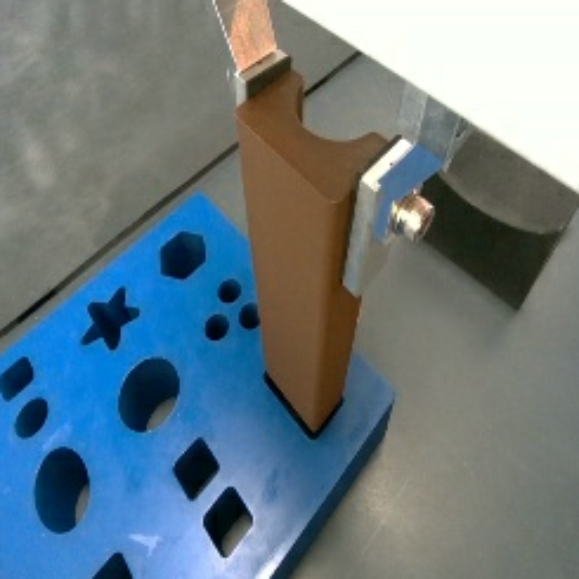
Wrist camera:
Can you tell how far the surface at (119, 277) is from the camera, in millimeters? 310
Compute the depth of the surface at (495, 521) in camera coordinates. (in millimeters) 251
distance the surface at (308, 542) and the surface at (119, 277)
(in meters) 0.216
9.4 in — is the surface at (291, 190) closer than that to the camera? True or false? true
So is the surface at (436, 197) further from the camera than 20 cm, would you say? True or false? true
